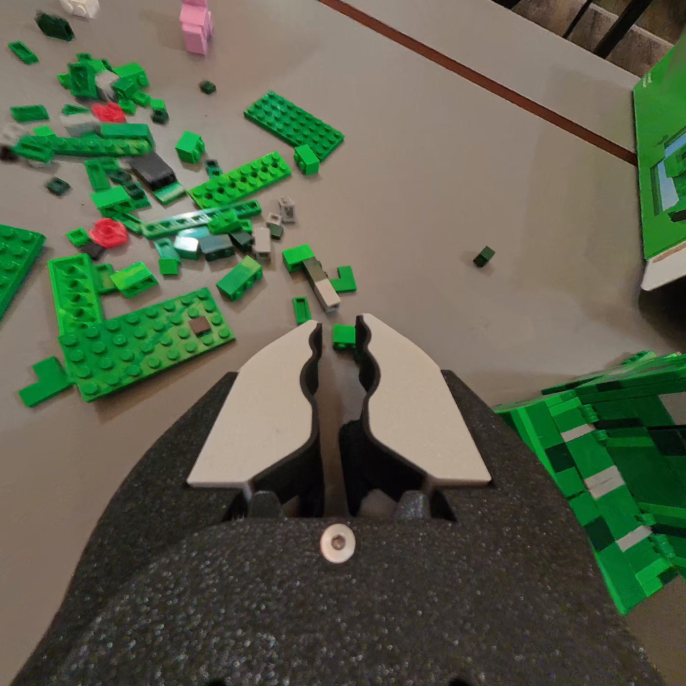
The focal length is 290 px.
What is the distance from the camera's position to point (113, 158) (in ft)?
0.552

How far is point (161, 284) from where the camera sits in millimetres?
151

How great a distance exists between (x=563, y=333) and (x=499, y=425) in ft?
0.505

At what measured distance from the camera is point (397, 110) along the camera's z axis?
0.781 ft

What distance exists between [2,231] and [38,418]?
9.3 cm

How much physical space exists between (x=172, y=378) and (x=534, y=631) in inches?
5.73

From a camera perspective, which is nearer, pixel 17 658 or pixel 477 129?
pixel 17 658

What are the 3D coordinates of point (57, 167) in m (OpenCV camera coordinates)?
(-0.161, -0.099, 0.163)

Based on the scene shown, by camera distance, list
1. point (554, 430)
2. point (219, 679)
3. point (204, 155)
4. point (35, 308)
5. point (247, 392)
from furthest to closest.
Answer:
point (204, 155) → point (35, 308) → point (554, 430) → point (247, 392) → point (219, 679)

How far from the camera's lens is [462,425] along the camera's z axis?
7.6 cm

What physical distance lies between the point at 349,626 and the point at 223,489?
35 mm

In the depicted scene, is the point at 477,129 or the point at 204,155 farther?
the point at 477,129

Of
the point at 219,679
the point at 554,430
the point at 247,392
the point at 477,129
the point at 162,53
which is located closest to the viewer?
the point at 219,679

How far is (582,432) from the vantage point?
0.110 m

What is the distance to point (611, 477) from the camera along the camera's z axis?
0.106 metres

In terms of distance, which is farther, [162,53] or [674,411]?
[162,53]

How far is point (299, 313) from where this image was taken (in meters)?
0.159

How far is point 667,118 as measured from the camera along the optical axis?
10.11 inches

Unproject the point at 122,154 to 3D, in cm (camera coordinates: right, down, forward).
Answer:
(-12.8, -11.0, 16.8)

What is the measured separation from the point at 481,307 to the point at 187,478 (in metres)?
0.179

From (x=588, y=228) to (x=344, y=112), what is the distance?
0.699 ft

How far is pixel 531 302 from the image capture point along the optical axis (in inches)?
7.58

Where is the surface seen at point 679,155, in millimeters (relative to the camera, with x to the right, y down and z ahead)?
(266, -148, 230)
